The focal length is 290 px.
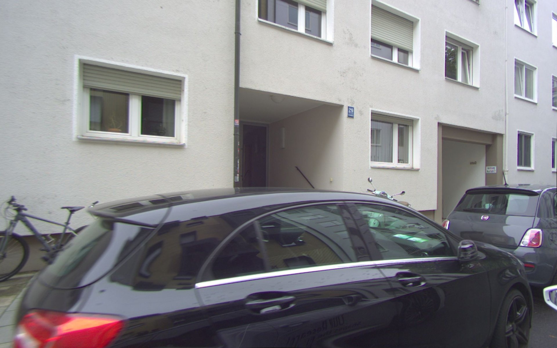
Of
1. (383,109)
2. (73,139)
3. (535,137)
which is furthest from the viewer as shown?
(535,137)

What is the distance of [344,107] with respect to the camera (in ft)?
23.0

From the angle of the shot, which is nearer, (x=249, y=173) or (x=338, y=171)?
(x=338, y=171)

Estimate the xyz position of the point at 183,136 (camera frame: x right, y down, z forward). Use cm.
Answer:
(-176, -70, 520)

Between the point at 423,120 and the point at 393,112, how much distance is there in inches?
49.0

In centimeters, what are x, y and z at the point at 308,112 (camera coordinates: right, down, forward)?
(81, -177, 828)

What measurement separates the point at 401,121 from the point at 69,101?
25.9ft

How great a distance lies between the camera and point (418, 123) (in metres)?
8.42

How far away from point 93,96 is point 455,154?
12.7m

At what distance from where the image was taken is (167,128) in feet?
17.8

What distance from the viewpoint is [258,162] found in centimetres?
1115

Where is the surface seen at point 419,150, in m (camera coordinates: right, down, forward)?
(4.12, -0.74, 8.44)

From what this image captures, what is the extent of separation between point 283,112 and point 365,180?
3.43m

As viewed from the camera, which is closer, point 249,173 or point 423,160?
point 423,160

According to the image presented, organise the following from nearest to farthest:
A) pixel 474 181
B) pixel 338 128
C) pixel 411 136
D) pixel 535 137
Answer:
pixel 338 128, pixel 411 136, pixel 474 181, pixel 535 137

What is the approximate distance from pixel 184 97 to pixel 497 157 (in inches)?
450

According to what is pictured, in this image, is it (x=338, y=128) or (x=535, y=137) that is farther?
(x=535, y=137)

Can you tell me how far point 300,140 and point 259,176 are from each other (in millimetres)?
3199

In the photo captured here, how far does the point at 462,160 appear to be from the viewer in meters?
11.8

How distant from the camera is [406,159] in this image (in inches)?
334

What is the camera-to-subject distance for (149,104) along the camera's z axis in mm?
7598

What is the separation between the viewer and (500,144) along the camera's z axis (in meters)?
10.9

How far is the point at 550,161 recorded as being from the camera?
13.4m
